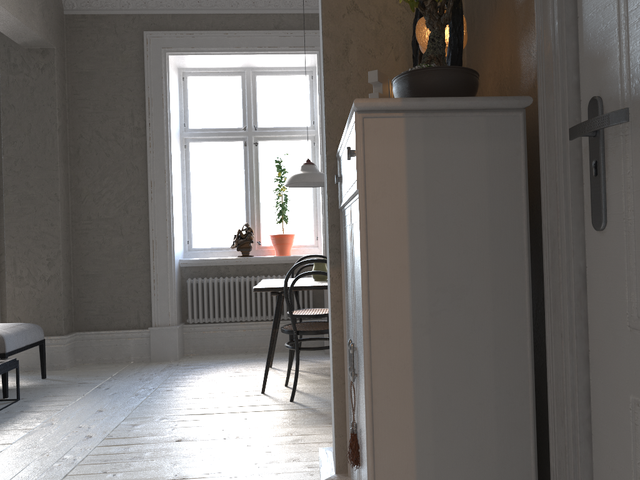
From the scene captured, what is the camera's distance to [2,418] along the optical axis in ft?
11.2

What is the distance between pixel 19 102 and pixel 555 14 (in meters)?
4.95

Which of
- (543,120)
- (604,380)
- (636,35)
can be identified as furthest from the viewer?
(543,120)

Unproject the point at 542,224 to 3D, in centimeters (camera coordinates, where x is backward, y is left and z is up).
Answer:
(-110, -40, 3)

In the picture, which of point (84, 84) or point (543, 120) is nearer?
point (543, 120)

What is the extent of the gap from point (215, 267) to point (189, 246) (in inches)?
15.3

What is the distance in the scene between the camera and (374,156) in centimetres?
109

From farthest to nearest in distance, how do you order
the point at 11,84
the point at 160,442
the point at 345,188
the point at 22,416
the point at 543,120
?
the point at 11,84
the point at 22,416
the point at 160,442
the point at 345,188
the point at 543,120

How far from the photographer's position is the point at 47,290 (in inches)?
187

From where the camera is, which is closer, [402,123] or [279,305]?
[402,123]

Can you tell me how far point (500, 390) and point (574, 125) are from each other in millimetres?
530

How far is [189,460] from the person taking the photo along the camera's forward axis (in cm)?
262

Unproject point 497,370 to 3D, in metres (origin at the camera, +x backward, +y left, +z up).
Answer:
(-1.11, -0.31, -0.26)

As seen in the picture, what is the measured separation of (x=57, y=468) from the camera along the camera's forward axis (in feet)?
8.46

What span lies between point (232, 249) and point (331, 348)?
3.86 m

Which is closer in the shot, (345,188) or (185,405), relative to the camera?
(345,188)

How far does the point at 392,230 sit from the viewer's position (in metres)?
1.10

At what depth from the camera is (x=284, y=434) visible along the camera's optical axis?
9.65 ft

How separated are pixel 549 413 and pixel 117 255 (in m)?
4.60

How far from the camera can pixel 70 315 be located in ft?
16.1

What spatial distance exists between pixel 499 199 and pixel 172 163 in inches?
173

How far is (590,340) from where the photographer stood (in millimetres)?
999

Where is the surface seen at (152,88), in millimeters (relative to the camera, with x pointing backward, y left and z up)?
(-4990, 1723, 1366)
